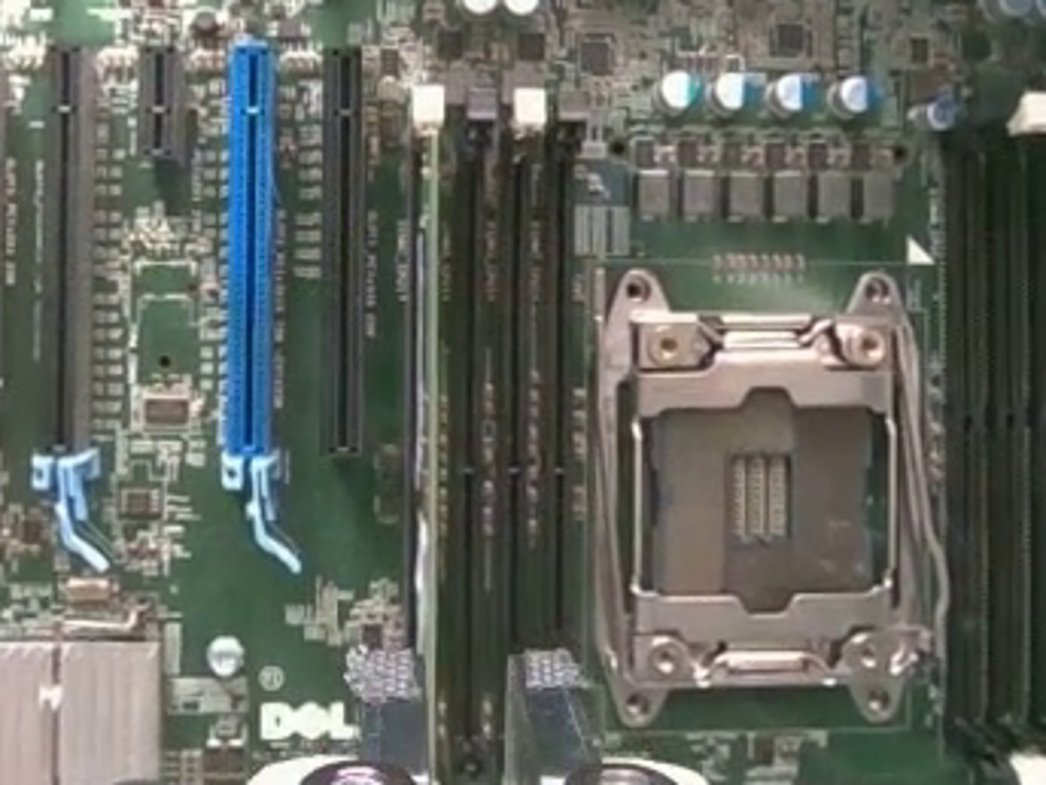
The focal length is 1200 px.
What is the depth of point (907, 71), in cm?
28.1
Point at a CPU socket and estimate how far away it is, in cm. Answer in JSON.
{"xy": [758, 448], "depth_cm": 27.3}
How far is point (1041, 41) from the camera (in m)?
0.28
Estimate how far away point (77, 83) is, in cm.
26.2
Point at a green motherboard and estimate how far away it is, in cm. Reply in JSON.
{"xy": [527, 108], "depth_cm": 25.7}
